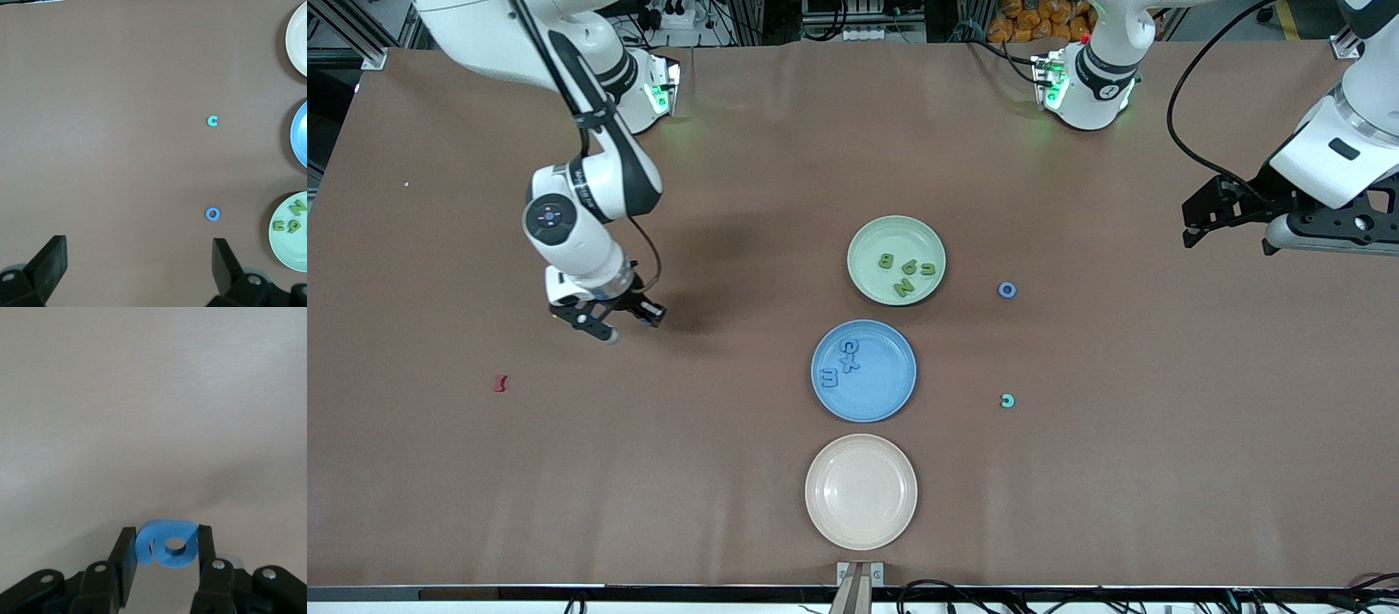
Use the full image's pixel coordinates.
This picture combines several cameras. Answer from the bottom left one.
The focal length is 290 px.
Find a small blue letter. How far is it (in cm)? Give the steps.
Position in the image: (155, 549)
Edge pixels: (166, 519), (166, 567)
Apparent size = 567 − 519 = 48 px
Real size ≈ 2.5 cm
Depth = focal length × real size / apparent size = 290 × 2.5 / 48 = 15.1 cm
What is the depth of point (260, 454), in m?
0.21
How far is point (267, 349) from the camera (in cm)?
20.7
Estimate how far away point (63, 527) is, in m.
0.22
